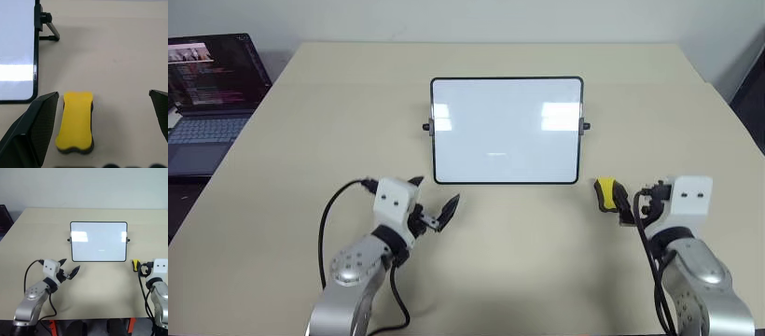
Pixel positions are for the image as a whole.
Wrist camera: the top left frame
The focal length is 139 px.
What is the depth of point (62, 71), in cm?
19.5
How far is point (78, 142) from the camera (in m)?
0.13
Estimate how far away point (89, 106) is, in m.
0.15
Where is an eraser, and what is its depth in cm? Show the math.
Location: (74, 120)
Edges: (74, 92), (74, 151)
Apparent size = 151 - 92 = 59 px
Real size ~ 6.3 cm
Distance from the camera = focal length * real size / apparent size = 139 * 6.3 / 59 = 14.8 cm
